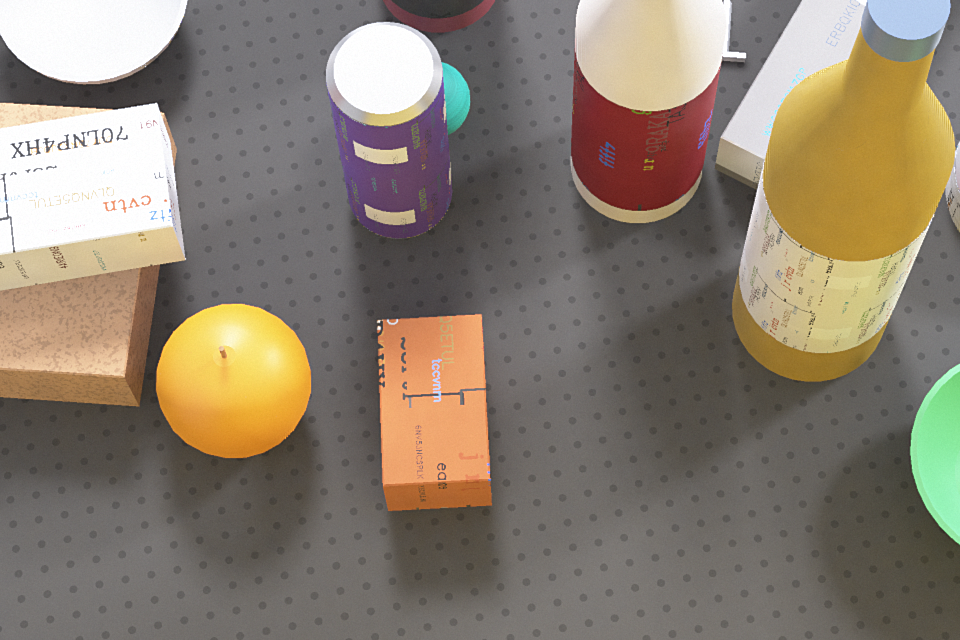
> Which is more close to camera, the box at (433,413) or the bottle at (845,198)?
bottle
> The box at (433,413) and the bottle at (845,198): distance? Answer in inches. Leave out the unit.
9.3
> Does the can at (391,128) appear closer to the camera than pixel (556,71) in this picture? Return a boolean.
true
